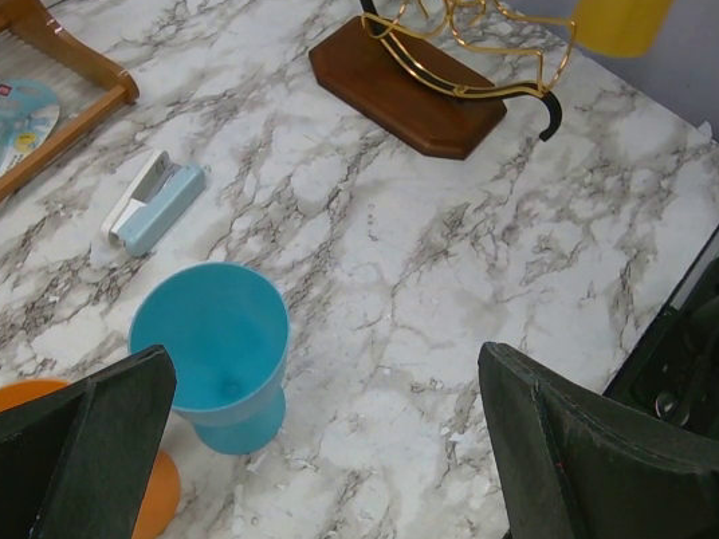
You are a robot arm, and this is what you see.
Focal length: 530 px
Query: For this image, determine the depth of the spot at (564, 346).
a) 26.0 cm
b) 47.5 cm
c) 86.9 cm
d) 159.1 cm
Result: b) 47.5 cm
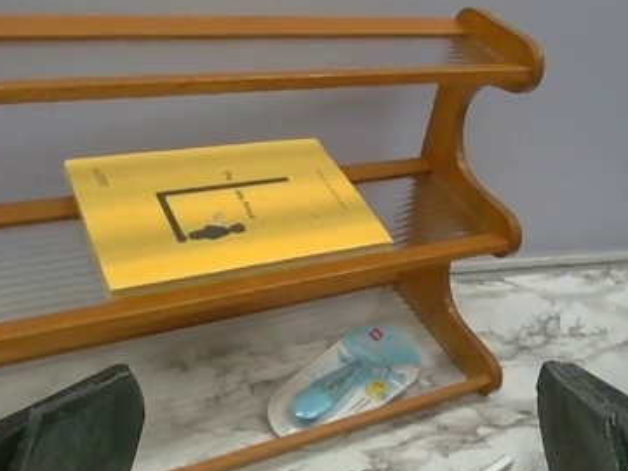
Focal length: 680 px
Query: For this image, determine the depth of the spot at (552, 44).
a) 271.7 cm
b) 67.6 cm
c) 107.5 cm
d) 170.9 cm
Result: b) 67.6 cm
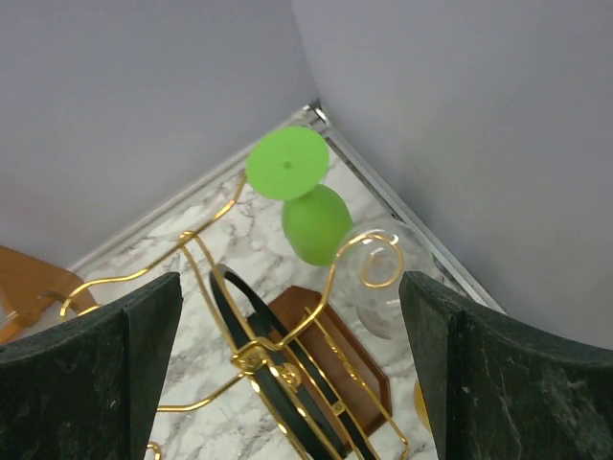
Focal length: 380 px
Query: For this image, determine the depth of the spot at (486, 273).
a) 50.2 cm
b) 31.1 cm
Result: a) 50.2 cm
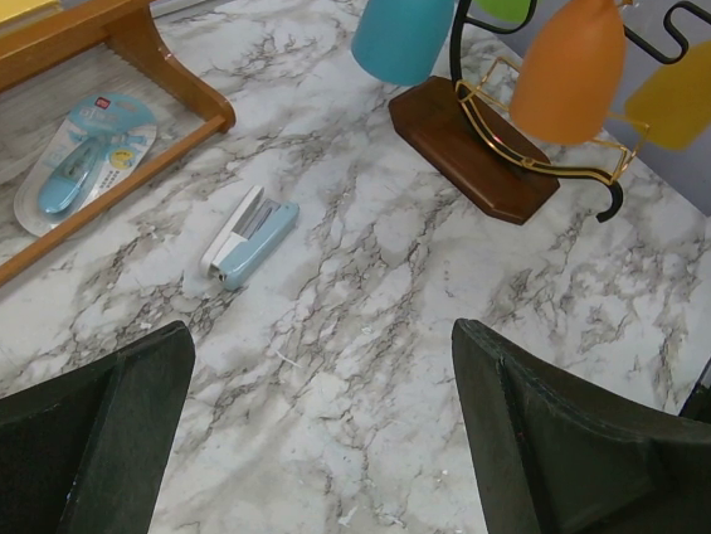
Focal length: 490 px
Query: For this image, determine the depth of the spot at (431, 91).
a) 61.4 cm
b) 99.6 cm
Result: a) 61.4 cm
